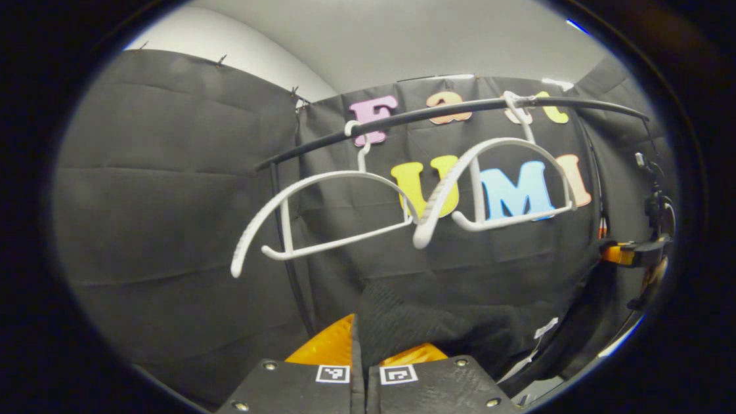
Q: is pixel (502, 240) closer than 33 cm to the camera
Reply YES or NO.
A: NO
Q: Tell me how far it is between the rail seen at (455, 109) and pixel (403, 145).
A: 80.8 cm
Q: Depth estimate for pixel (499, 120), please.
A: 88.0 cm
